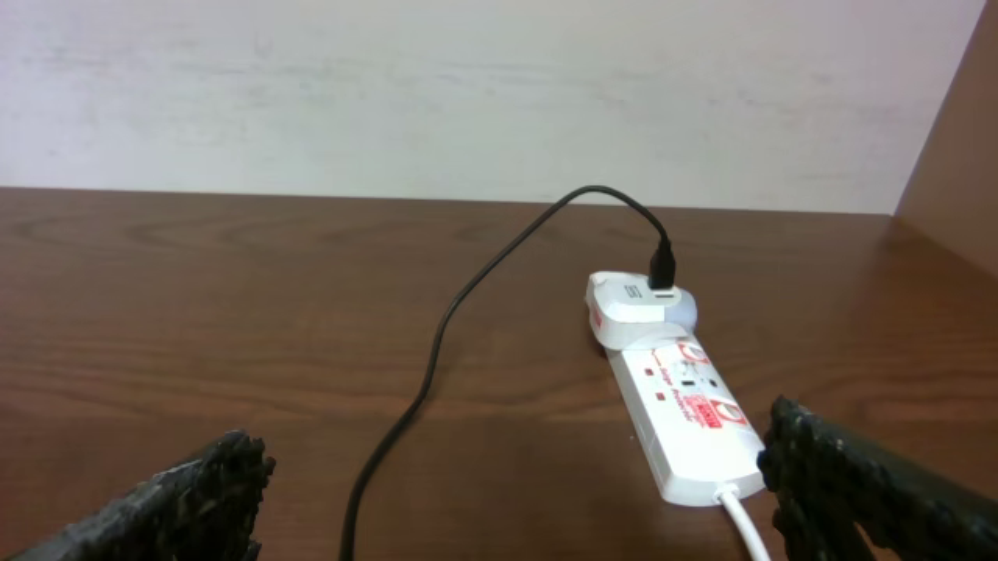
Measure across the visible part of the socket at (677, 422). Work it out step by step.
Real span ≈ 6.3 cm
Endpoints: (639, 437), (735, 400)
Span in pixels = √((735 − 639)² + (437 − 400)²) = 103 px
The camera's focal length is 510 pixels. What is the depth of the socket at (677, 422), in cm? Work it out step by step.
Depth = focal length × real span ÷ span in pixels = 510 × 6.3 ÷ 103 = 31.2 cm
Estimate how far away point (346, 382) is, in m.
0.342
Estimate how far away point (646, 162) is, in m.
0.609
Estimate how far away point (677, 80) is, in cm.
56.0
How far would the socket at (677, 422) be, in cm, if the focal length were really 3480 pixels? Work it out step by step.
Depth = focal length × real span ÷ span in pixels = 3480 × 6.3 ÷ 103 = 212.9 cm
